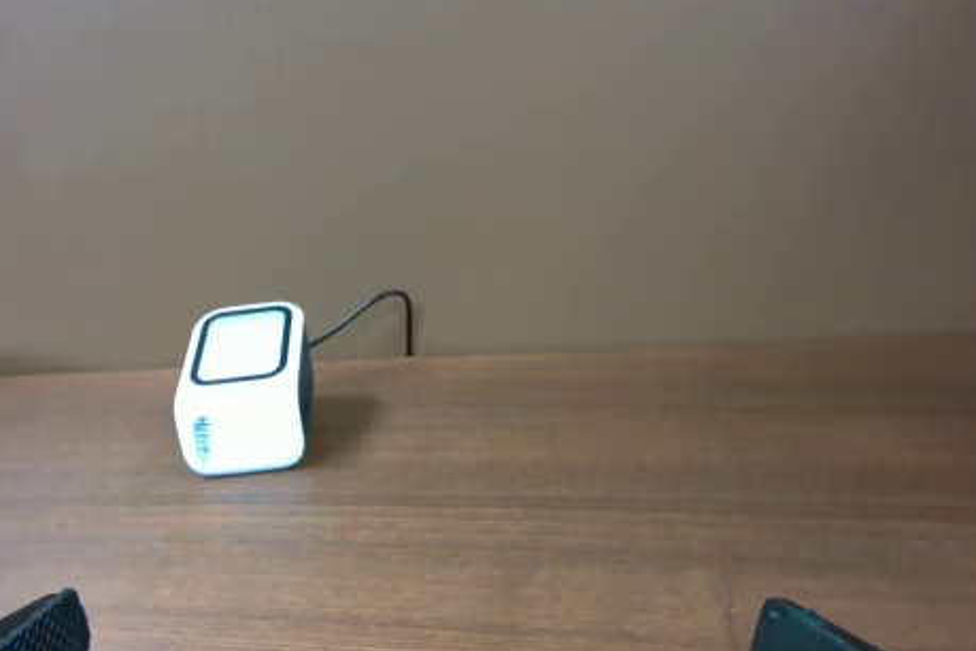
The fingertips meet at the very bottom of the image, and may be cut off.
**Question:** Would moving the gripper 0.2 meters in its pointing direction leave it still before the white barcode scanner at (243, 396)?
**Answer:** yes

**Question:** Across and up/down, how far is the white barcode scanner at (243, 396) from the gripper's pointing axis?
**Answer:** 12.4 centimeters left, 14.0 centimeters down

